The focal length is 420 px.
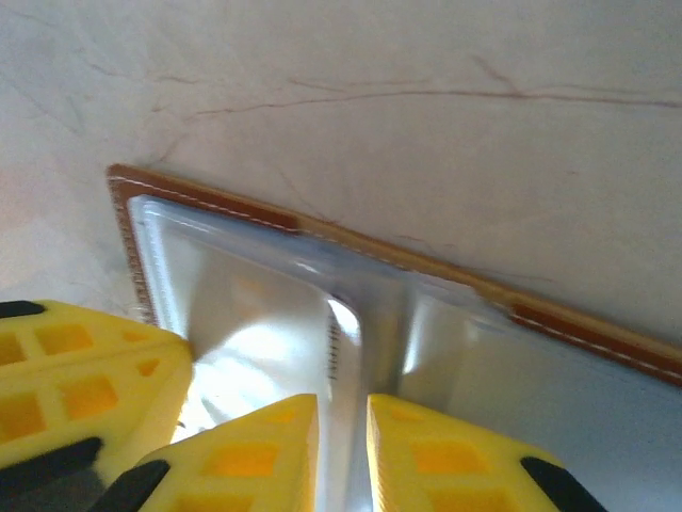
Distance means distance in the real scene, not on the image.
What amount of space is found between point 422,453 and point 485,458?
0.035ft

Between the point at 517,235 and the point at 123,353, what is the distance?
91 mm

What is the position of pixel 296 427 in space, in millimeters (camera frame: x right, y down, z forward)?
(-7, 30, 74)

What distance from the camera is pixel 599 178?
5.5cm

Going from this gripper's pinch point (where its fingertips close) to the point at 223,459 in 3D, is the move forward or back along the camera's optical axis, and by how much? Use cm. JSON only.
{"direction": "back", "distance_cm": 2.3}

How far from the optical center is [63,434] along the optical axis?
78 mm

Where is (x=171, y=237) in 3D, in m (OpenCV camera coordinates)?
(-0.041, -0.005, 0.103)

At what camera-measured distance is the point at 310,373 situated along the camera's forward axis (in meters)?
0.10

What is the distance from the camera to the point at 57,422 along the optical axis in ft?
0.26

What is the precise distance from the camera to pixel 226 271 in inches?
3.82

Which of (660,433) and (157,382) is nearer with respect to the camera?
(660,433)

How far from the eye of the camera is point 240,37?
7.4 centimetres

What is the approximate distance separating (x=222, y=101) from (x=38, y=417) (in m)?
0.07

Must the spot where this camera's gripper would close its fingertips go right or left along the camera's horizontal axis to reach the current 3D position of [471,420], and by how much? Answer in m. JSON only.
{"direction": "right", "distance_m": 0.025}

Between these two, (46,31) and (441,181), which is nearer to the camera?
(441,181)

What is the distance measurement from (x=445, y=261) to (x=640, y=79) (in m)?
0.04

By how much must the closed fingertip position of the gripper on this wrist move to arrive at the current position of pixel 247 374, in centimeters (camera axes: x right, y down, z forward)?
(-2.4, -0.5, 1.6)

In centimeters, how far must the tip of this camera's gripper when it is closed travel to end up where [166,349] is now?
4.9

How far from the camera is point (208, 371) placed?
0.384 ft

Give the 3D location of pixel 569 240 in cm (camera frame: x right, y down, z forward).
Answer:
(3.4, -0.2, 6.1)

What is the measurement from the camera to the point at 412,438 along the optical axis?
0.228 ft

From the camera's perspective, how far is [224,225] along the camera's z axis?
0.305ft

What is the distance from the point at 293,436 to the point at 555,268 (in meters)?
0.05

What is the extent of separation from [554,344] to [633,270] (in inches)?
0.65
